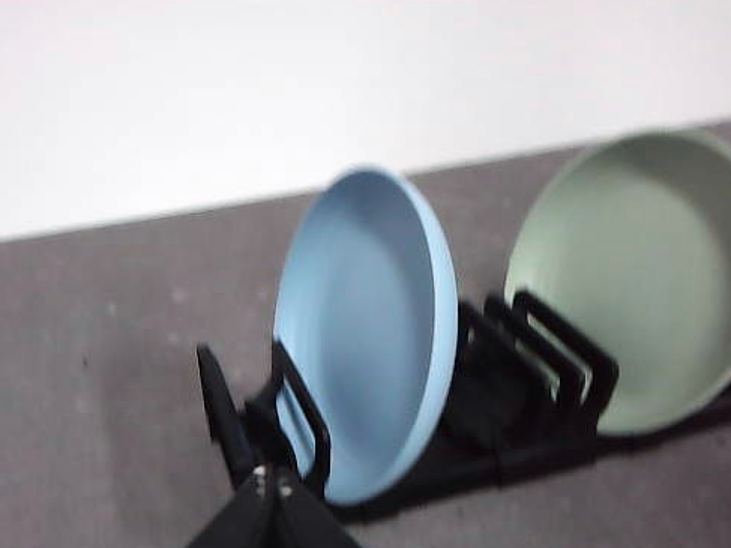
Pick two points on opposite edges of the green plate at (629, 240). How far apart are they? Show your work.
True size ≈ 20.2 cm
Opposite edges: (623, 138), (623, 433)
Size in the image = 433 − 138 = 295 px
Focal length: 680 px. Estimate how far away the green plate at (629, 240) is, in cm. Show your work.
Depth = focal length × true size ÷ size in the image = 680 × 20.2 ÷ 295 = 46.6 cm
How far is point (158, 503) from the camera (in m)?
0.45
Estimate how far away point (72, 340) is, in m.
0.61
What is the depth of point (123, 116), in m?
0.76
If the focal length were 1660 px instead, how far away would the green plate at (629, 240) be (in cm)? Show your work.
Depth = focal length × true size ÷ size in the image = 1660 × 20.2 ÷ 295 = 113.7 cm
